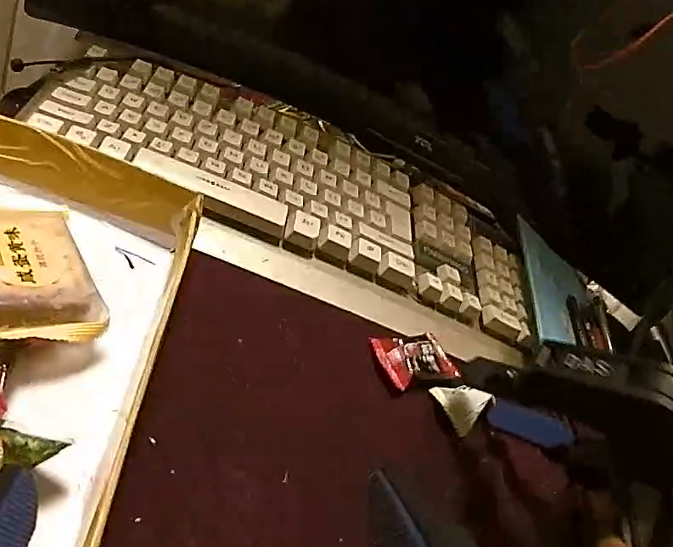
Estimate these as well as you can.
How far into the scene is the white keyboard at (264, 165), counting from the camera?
353 millimeters
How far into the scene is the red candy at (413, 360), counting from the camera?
308 millimeters
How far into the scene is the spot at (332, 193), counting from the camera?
371 millimeters
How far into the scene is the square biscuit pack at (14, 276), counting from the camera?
182 millimeters
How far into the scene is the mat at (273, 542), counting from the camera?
190 millimeters
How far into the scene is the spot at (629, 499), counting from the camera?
187 millimeters
